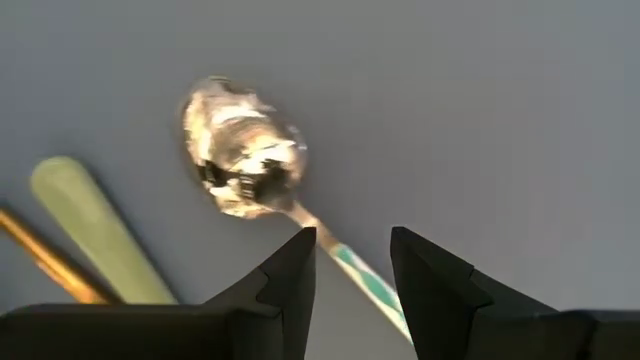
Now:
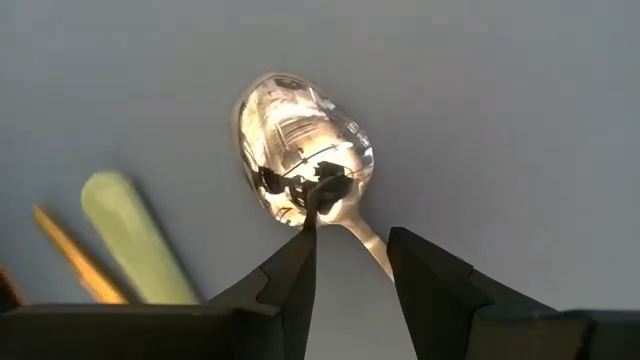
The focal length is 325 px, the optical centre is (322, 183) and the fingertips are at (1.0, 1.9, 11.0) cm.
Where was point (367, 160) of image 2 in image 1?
[301, 153]
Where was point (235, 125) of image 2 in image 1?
[178, 121]
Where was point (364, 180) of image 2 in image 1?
[299, 171]
